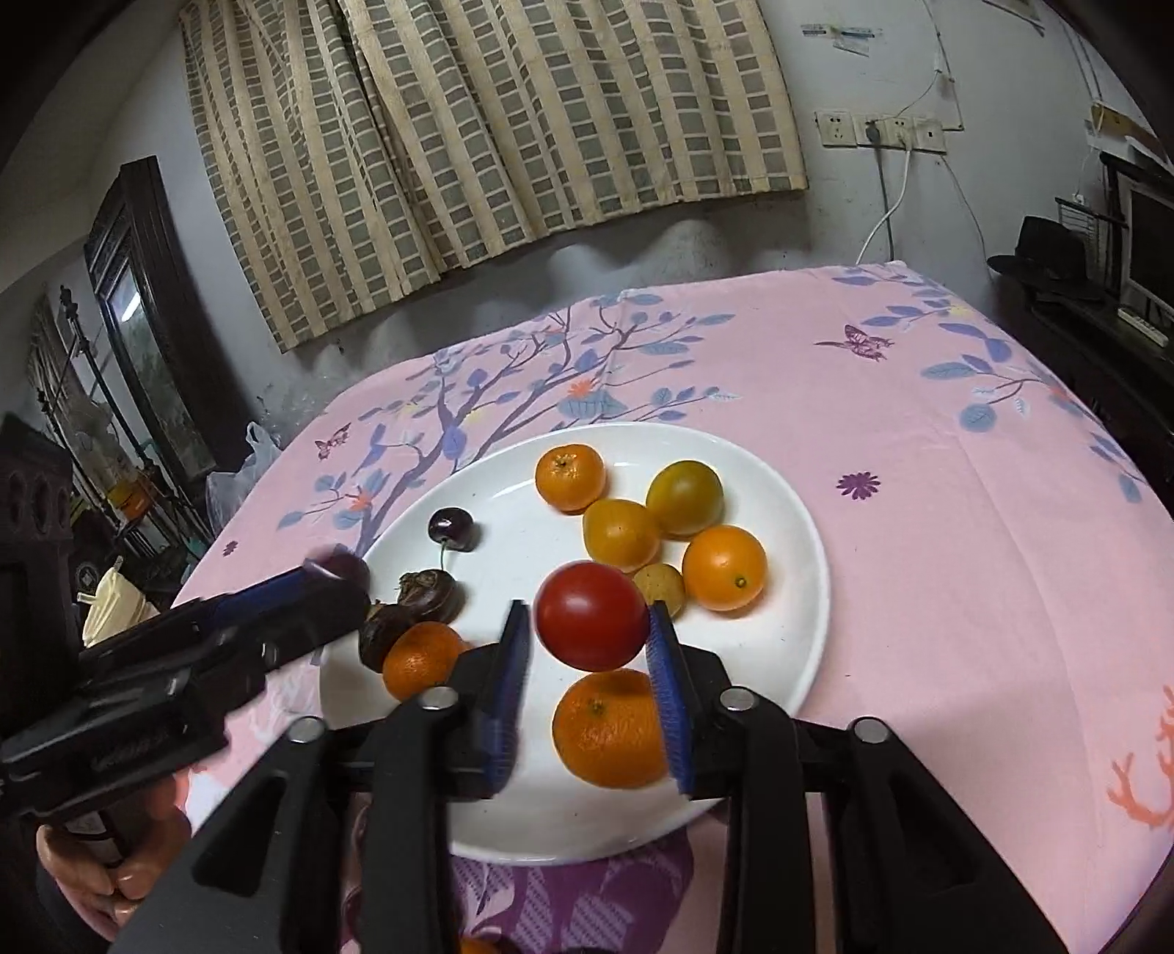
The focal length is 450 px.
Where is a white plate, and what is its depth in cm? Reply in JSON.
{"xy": [548, 816], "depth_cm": 14.0}
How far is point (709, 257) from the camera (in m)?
0.868
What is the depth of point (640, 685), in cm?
14.2
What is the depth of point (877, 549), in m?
0.189
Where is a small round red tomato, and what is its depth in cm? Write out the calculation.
Pixel: (588, 610)
Edges: (535, 616), (648, 616)
Apparent size = 648 - 535 = 113 px
Physical size ~ 2.9 cm
Depth = focal length * physical size / apparent size = 450 * 2.9 / 113 = 11.5 cm
